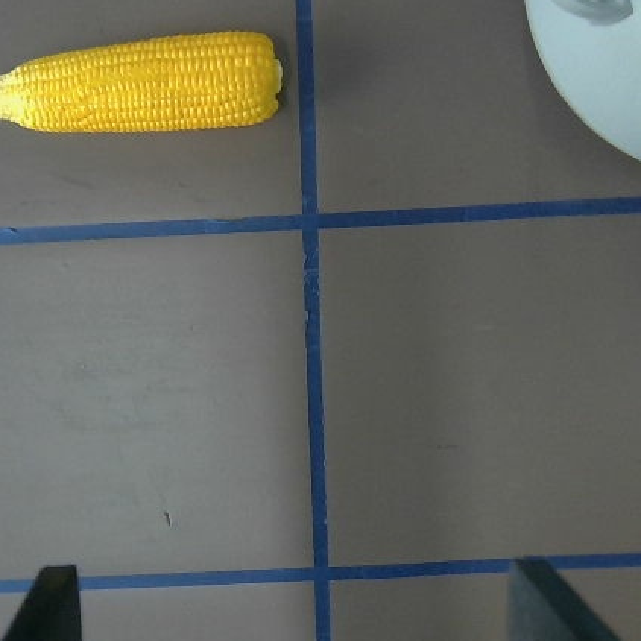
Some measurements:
Which direction, right or left, would a camera pan that heads toward the pot at pixel x=622, y=28?
right
In a list sorted by increasing x-coordinate, would an object exactly at the image centre come before or after the corn?
after
